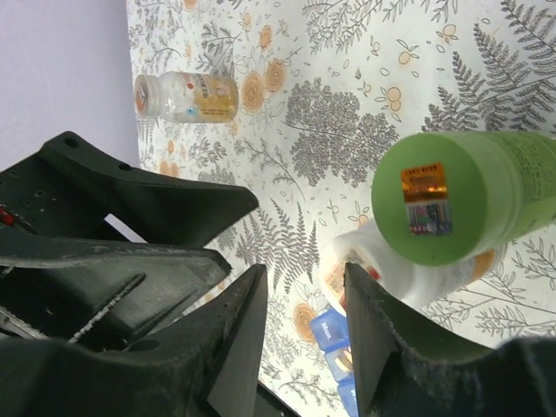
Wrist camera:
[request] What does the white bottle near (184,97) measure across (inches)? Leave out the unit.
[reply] 1.9
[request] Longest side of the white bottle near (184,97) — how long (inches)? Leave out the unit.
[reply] 4.0
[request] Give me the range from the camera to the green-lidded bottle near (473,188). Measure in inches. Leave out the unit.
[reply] 5.0
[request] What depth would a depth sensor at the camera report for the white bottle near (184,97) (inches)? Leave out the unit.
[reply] 15.1
